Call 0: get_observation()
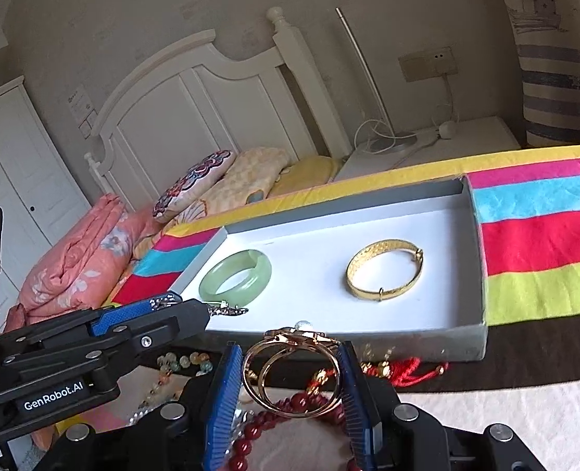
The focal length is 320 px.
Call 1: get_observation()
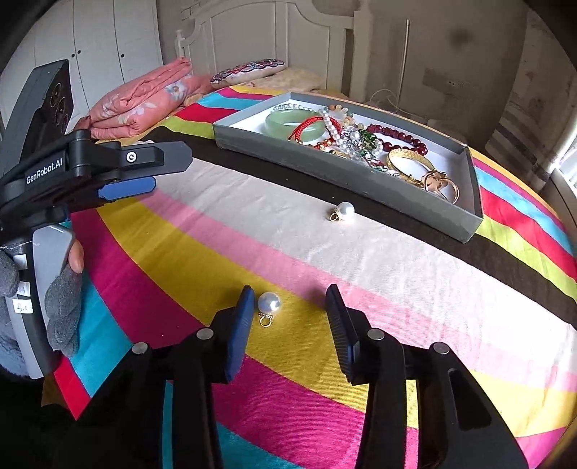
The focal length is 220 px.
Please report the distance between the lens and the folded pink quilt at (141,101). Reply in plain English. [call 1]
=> The folded pink quilt at (141,101) sits about 70.6 cm away.
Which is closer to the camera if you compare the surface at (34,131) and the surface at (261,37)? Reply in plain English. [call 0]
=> Should be the surface at (261,37).
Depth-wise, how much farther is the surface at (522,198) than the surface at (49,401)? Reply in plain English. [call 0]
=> The surface at (522,198) is farther by 15.8 cm.
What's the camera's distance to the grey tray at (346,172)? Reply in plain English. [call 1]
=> I'd estimate 17.7 cm.
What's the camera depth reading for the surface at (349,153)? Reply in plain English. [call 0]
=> It's roughly 108.5 cm from the lens.
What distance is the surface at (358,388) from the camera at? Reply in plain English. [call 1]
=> Depth: 9.4 cm.
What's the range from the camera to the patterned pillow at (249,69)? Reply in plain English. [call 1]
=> Estimated at 76.1 cm.
